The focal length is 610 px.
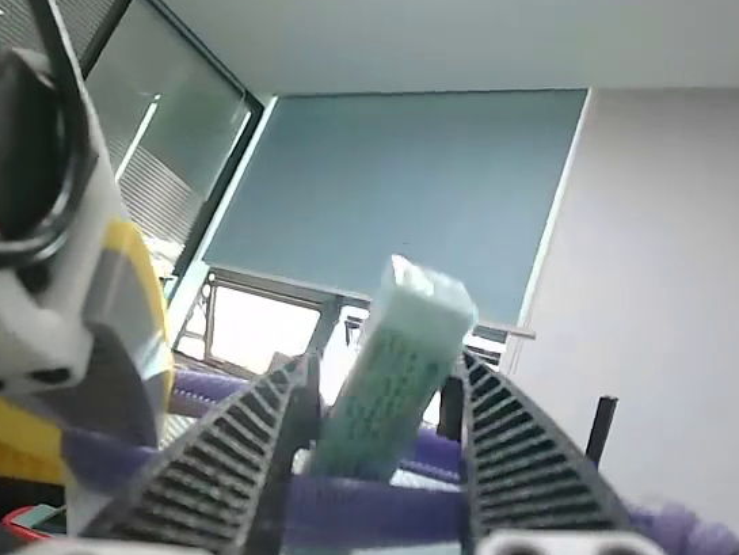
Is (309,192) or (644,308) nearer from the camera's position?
(644,308)

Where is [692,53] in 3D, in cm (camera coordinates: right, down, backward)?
(83.6, -58.0, -158.1)

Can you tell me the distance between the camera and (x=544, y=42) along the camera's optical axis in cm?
174.4

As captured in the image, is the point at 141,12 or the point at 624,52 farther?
the point at 141,12

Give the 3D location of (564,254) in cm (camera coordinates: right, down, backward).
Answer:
(57.2, -6.8, -180.0)

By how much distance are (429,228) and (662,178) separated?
764mm

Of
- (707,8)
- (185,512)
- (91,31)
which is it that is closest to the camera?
(185,512)

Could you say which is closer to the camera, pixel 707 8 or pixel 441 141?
pixel 707 8

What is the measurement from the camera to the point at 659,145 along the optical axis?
67.77 inches

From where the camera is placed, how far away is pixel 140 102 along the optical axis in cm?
233.5

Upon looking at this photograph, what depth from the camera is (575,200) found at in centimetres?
182.7

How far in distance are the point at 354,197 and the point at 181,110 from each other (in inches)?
31.34

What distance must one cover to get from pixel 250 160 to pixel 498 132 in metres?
1.253

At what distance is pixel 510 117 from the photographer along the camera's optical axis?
2.063 metres

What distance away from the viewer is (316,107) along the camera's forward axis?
2.658 metres

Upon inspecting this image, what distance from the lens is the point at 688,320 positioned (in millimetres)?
1549

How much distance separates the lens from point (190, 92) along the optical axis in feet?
8.169

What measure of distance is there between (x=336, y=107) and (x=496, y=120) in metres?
0.773

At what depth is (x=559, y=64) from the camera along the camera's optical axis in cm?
180.8

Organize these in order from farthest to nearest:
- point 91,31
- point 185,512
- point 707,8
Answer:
point 91,31 → point 707,8 → point 185,512

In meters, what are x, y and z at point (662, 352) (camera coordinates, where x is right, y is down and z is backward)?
(0.740, 0.188, -1.563)

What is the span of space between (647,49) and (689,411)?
938 mm

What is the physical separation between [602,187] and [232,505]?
1859 millimetres
